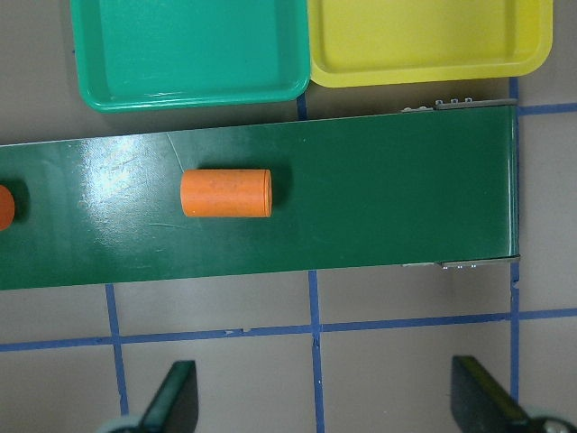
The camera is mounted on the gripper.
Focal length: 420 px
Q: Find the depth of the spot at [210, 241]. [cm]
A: Approx. 42.8 cm
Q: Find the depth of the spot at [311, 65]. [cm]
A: Approx. 44.1 cm
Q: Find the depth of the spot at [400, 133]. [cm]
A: Approx. 40.9 cm
